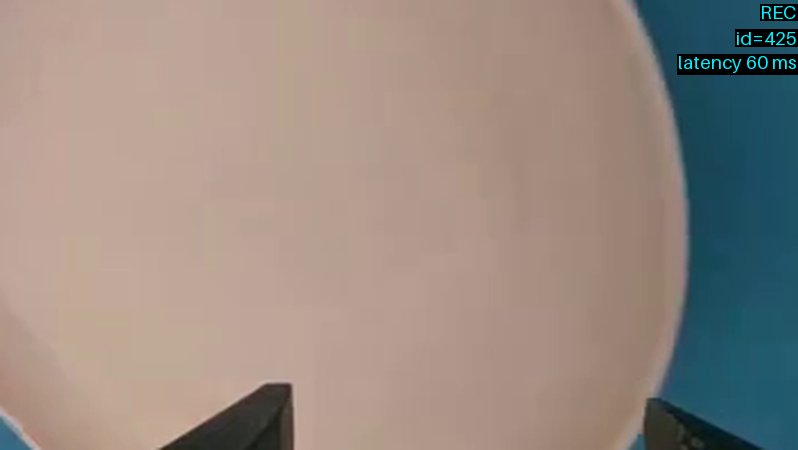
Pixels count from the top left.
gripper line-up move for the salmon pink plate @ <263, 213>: left 0.042m, up 0.007m
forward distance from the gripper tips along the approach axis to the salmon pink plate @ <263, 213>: 0.084m
